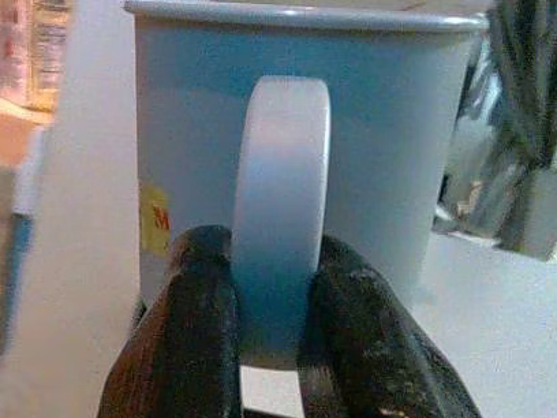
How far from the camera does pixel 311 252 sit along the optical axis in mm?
82

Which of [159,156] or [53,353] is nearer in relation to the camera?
[159,156]

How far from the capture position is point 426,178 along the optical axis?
130 mm

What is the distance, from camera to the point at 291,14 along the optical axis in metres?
0.10

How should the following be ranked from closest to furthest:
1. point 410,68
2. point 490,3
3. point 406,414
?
1. point 406,414
2. point 410,68
3. point 490,3

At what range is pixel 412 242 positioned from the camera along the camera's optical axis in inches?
5.38

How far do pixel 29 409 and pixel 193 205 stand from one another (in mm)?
411

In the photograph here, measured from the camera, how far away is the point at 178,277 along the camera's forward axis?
7.9 centimetres

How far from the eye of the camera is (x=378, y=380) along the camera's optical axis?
64mm

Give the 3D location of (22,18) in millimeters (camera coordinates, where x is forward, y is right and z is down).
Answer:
(653, -313, -234)

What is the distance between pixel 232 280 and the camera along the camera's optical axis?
8.1 centimetres

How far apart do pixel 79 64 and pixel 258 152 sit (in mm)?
331

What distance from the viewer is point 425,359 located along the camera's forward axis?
0.07 metres

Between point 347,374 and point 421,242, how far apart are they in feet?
0.27

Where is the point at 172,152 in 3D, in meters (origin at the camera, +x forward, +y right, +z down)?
(0.122, -0.023, -0.012)

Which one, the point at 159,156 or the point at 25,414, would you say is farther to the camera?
the point at 25,414

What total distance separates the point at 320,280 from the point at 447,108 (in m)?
0.06

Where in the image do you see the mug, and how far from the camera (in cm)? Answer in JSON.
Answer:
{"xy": [191, 122], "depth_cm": 11.4}
